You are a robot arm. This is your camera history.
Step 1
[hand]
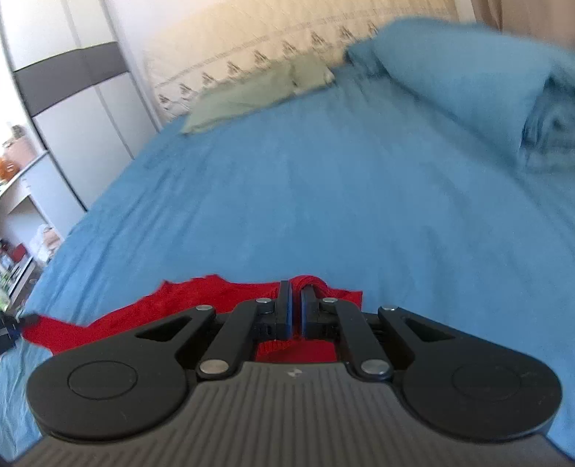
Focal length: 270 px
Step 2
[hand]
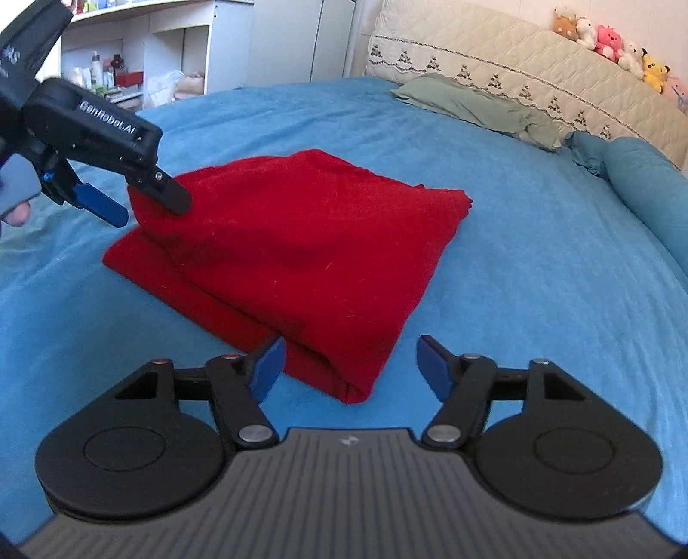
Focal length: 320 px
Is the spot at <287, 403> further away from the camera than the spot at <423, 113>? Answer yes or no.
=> No
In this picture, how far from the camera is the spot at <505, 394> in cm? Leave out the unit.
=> 8.0
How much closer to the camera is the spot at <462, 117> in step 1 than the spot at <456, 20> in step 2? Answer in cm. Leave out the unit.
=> 70.3
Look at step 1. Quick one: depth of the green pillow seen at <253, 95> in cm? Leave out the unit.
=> 99.6
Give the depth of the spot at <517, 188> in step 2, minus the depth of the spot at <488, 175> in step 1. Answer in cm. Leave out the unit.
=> 19.5
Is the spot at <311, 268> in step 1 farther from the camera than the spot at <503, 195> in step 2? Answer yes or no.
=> No
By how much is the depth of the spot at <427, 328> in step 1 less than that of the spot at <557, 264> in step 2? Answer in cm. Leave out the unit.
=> 27.2
